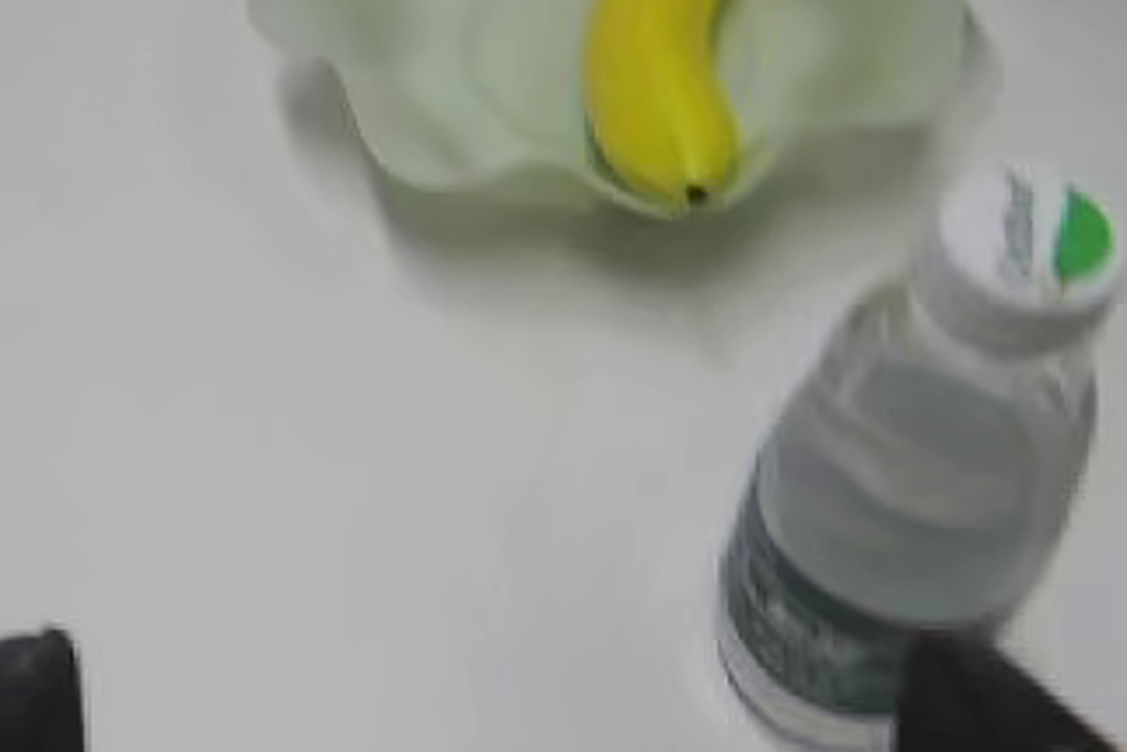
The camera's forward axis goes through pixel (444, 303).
**What is the position of the bottle expressed in the camera frame? Axes: x right, y down, z forward. Answer in centimeters.**
(8.4, 3.4, 30.8)

